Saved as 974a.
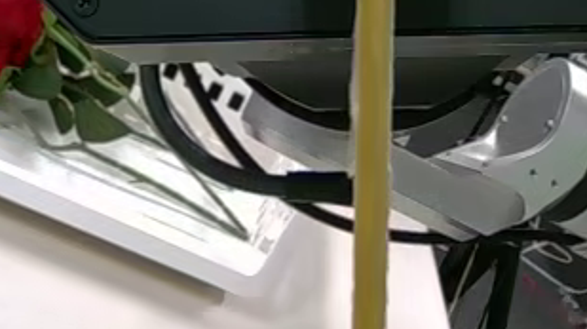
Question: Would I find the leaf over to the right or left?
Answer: left

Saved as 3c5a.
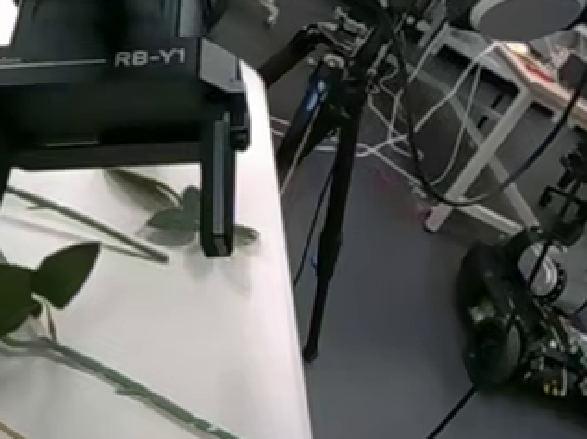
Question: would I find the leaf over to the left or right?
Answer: left

